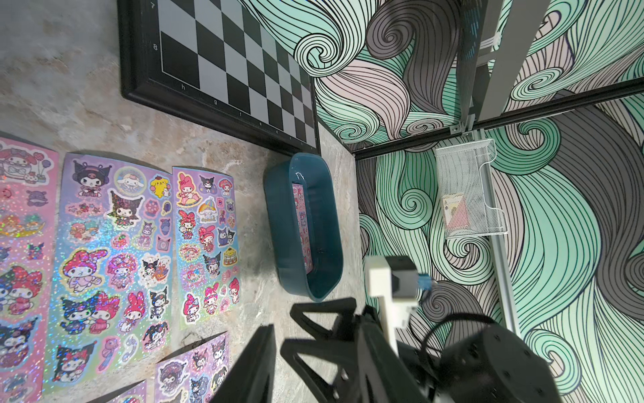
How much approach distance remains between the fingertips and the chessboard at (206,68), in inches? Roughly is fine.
10 inches

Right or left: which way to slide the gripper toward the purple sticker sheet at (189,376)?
left

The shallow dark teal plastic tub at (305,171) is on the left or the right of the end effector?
left

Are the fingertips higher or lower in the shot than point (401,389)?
higher

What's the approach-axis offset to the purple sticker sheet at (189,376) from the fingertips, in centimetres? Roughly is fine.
8 centimetres

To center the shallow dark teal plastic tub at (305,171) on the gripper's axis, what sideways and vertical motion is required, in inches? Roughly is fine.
left: 1 inch; down: 3 inches

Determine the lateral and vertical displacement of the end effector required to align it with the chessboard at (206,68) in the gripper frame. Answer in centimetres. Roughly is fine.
left: 13 centimetres and up: 10 centimetres

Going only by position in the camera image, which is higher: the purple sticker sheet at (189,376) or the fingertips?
the fingertips

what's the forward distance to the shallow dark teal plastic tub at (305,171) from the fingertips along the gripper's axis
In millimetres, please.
400 millimetres

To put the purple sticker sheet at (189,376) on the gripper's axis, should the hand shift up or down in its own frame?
down

